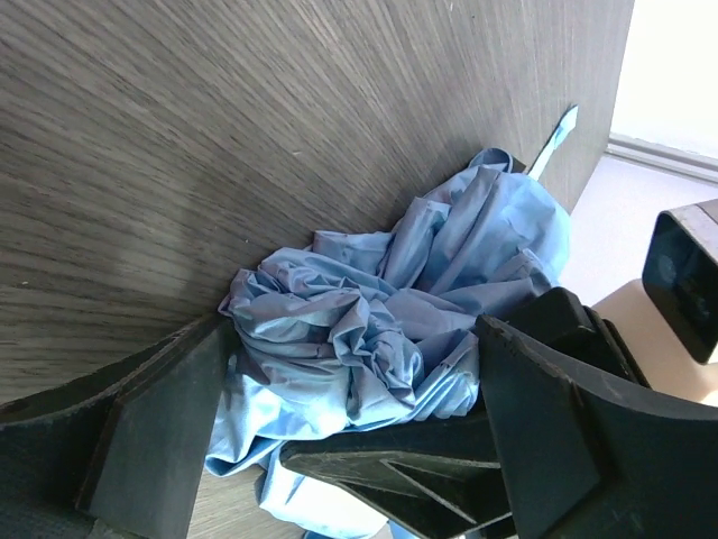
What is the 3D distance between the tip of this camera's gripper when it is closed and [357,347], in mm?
13

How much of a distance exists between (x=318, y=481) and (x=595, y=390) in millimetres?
120

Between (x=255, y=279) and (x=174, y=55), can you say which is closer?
(x=174, y=55)

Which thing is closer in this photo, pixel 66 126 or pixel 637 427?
pixel 637 427

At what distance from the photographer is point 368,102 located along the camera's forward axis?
0.552 ft

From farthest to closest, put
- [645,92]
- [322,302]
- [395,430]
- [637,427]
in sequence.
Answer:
1. [645,92]
2. [395,430]
3. [322,302]
4. [637,427]

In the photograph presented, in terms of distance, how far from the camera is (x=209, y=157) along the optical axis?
0.122m

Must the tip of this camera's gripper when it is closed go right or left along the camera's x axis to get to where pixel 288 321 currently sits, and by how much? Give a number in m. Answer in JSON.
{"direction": "left", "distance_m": 0.018}

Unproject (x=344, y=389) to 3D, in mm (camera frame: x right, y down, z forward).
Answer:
(-5, 38, 142)

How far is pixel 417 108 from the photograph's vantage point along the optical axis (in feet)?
0.650

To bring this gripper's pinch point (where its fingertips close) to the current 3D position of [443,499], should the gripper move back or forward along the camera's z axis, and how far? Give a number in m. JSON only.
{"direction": "forward", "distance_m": 0.019}

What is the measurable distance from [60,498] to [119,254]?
0.064 metres

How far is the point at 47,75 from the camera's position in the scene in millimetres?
85

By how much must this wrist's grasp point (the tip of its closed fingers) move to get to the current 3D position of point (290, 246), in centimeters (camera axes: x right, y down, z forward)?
(-2.3, -2.8, 1.8)

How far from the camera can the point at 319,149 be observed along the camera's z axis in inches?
6.19

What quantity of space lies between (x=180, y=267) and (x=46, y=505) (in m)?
0.076

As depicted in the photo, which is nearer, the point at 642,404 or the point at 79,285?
the point at 642,404

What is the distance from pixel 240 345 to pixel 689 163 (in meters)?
0.798

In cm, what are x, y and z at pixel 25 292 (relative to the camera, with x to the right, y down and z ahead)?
(-7.5, 0.5, 9.8)

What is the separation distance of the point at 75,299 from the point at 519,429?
0.115m

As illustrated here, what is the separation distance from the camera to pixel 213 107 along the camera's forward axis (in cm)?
11.6

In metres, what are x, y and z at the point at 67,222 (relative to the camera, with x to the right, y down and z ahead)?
(-0.067, -0.011, 0.099)

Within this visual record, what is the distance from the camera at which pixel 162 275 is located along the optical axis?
126 mm

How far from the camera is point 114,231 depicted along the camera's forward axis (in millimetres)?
109

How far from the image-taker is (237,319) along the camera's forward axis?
139mm

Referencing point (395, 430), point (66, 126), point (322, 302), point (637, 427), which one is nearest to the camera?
point (637, 427)
